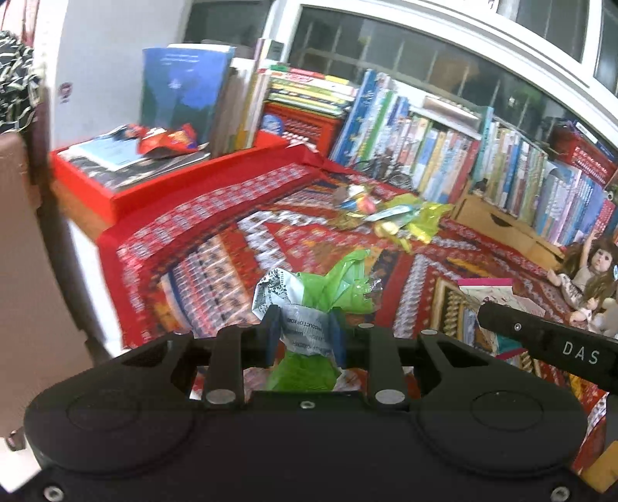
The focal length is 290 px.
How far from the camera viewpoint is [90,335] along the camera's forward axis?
696 millimetres

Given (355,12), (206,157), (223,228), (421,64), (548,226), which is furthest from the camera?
(421,64)

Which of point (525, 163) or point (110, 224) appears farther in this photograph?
point (525, 163)

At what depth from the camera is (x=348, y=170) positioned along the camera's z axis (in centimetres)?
70.4

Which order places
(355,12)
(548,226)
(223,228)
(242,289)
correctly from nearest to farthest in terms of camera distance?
(242,289) → (223,228) → (548,226) → (355,12)

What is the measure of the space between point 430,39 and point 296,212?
0.804 metres

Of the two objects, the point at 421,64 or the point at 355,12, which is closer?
the point at 355,12

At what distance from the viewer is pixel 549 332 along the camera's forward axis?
11.0cm

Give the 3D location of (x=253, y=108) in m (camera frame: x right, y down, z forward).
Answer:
(-0.136, -0.350, 0.677)

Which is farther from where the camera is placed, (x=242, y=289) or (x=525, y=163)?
(x=525, y=163)

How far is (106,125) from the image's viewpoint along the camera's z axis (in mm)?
467

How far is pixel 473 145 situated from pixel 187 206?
65.4 centimetres

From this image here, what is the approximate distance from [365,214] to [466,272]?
0.732ft

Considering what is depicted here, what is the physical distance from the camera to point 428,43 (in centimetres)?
73.5

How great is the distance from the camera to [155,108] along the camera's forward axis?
507mm

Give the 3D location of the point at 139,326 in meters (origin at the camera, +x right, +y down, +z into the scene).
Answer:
(-0.233, 0.113, 0.346)

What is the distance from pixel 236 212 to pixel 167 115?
0.951 feet

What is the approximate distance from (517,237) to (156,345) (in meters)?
0.818

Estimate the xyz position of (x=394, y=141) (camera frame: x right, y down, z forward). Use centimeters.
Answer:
(22.8, -26.8, 69.7)

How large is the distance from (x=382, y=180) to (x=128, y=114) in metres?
0.648

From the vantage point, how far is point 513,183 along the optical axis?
2.078ft

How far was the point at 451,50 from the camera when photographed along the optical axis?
0.714 meters

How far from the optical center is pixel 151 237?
31.8 centimetres
